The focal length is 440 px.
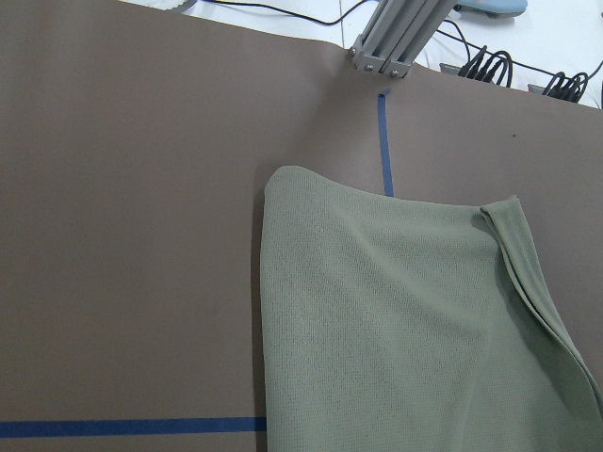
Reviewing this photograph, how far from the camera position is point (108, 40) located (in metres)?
0.429

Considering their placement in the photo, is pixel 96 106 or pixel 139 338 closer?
pixel 139 338

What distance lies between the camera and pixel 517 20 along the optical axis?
0.843m

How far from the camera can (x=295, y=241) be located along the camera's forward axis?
40.4cm

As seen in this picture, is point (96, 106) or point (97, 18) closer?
point (96, 106)

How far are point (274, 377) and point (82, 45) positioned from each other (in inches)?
14.00

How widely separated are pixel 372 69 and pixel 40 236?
383 mm

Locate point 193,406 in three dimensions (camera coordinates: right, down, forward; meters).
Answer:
(-0.081, 0.134, 0.329)

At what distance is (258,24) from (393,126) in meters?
0.283

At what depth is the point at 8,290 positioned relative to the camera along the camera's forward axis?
322 millimetres

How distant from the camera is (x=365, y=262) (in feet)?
1.376

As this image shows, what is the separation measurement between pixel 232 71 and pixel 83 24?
0.488 feet

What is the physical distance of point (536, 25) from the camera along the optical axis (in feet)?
2.803

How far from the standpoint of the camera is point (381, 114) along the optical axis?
0.498m

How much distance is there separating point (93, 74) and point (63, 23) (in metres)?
0.066

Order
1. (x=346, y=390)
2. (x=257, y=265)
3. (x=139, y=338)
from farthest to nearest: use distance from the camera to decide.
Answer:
1. (x=257, y=265)
2. (x=346, y=390)
3. (x=139, y=338)

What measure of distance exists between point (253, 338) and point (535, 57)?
2.529 ft

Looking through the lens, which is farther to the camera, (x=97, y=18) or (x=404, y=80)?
(x=404, y=80)

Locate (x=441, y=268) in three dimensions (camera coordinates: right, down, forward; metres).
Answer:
(0.141, 0.041, 0.443)

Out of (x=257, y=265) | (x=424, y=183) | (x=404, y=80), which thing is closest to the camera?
(x=257, y=265)

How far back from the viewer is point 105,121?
15.58 inches

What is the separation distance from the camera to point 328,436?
1.135 feet

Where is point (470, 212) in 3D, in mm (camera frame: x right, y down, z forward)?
(186, -18, 484)
